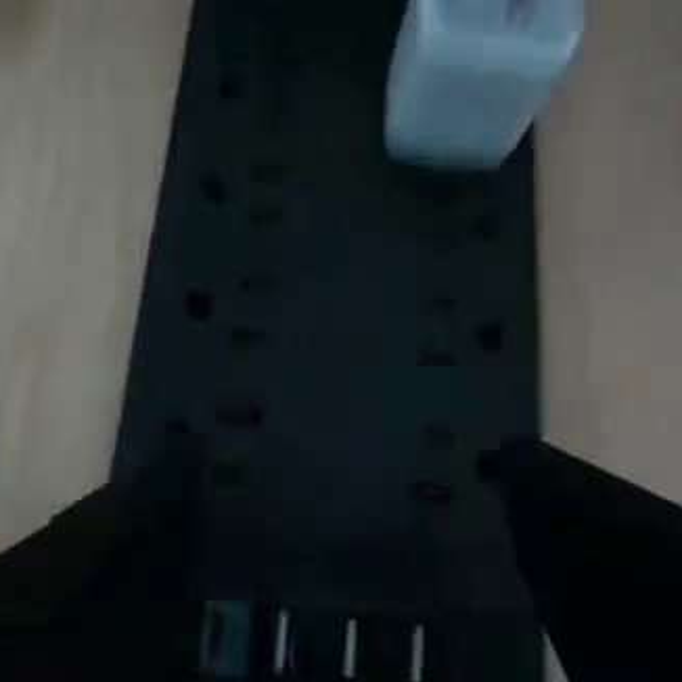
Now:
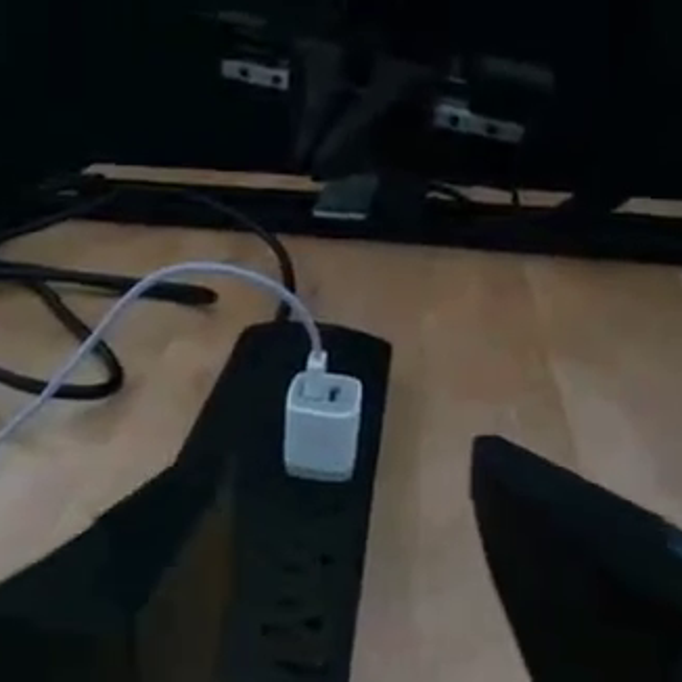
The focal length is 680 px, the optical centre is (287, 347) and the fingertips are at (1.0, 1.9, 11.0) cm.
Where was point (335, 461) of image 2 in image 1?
[492, 137]
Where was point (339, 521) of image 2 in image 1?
[497, 251]
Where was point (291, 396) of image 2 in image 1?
[430, 4]
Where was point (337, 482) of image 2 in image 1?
[490, 172]
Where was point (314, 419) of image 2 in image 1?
[477, 68]
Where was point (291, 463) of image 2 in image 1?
[408, 138]
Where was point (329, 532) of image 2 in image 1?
[480, 275]
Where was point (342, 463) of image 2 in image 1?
[502, 139]
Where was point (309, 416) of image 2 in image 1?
[466, 61]
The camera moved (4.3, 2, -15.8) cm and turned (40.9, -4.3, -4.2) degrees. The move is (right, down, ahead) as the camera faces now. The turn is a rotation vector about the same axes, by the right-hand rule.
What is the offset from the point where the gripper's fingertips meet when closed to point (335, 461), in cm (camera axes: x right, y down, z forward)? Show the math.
Match in image 1: (492, 137)
Lens distortion: small
With the camera's turn undone = (492, 137) rotated by (-40.9, 4.3, 4.2) degrees = (560, 667)
Shift in x = 560 − 335 = 225 px
Pixels from centre = 560 − 287 = 273 px
Depth = (focal length × move right − pixels from centre × move ahead) ÷ shift = (680 × 4.3 − 273 × (-15.8)) ÷ 225 = (2924 − (-4313.4)) ÷ 225 = 7237.4 ÷ 225 = 32.2 cm
Right of the camera = (x − centre x) × depth ÷ focal length = (335 − 287) × 32.2 ÷ 680 = 2.3 cm
Down from the camera = (y − centre y) × depth ÷ focal length = (461 − 347) × 32.2 ÷ 680 = 5.4 cm
Offset = (right, down, depth) − fingertips = (2.3, 5.4, 32.2) − (1.0, 1.9, 11.0) = (1.3, 3.5, 21.2) cm
Between the fingers? no
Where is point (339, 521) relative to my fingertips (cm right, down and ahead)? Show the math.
Match in image 1: (497, 251)
Lens distortion: small
With the camera's turn undone = (497, 251) rotated by (-40.9, 4.3, 4.2) degrees = (590, 816)
Shift in y = 816 − 521 = 295 px
Pixels from centre = 816 − 347 = 469 px
Depth = (focal length × move down − pixels from centre × move ahead) ÷ shift = (680 × 2 − 469 × (-15.8)) ÷ 295 = (1360 − (-7410.2)) ÷ 295 = 8770.2 ÷ 295 = 29.7 cm
Right of the camera = (x − centre x) × depth ÷ focal length = (339 − 287) × 29.7 ÷ 680 = 2.3 cm
Down from the camera = (y − centre y) × depth ÷ focal length = (521 − 347) × 29.7 ÷ 680 = 7.6 cm
Offset = (right, down, depth) − fingertips = (2.3, 7.6, 29.7) − (1.0, 1.9, 11.0) = (1.3, 5.7, 18.7) cm
Between the fingers? no
